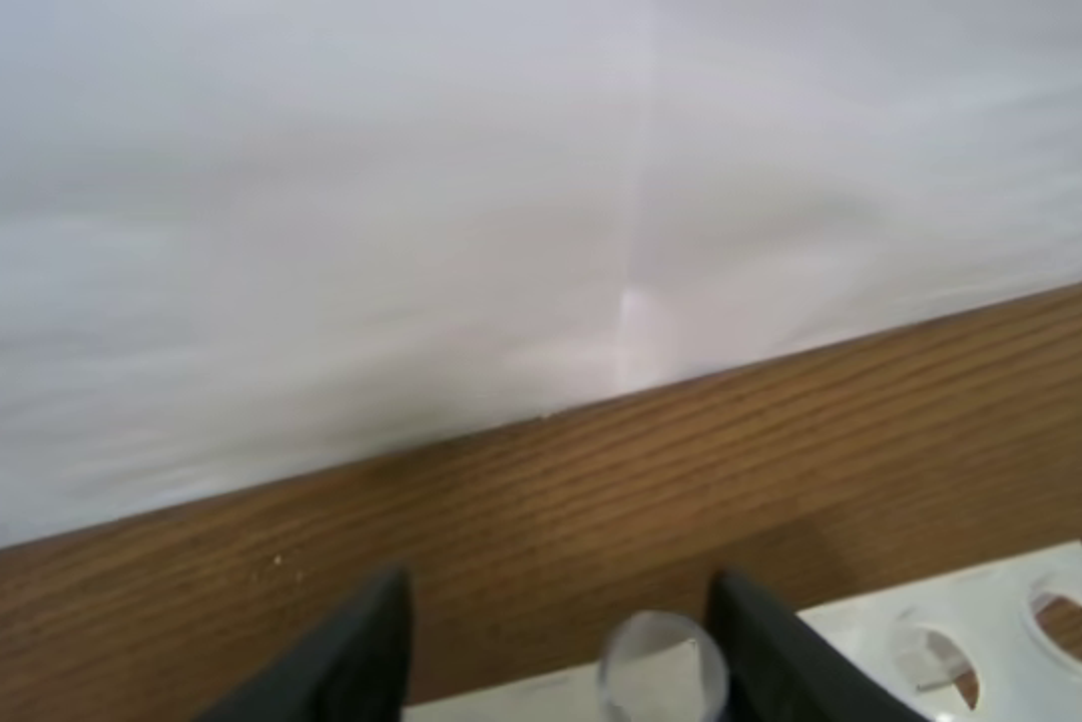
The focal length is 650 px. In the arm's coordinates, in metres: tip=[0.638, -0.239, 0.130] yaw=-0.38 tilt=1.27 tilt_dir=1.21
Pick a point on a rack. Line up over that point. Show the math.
Rack: pixel (968, 642)
Where the gripper would land: (565, 695)
Error right in the image: about 0.079 m
Error up in the image: about 0.010 m
Image right, in the arm's axes = (cos(yaw), sin(yaw)) = (cos(-0.38), sin(-0.38)) = (0.929, -0.371)
Image up, in the arm's axes = (-sin(yaw), cos(yaw)) = (0.371, 0.929)
Move = error right * image right + error up * image up = 0.079 * (0.929, -0.371) + 0.010 * (0.371, 0.929) = (0.077, -0.020) m
Goal = tip + move = (0.638, -0.239) + (0.077, -0.020) = (0.715, -0.259) m
Length of the move = sqrt(0.077^2 + (-0.020)^2) = 0.080 m
Already lined up (within 0.02 m)? 0.080 >= 0.02, so no
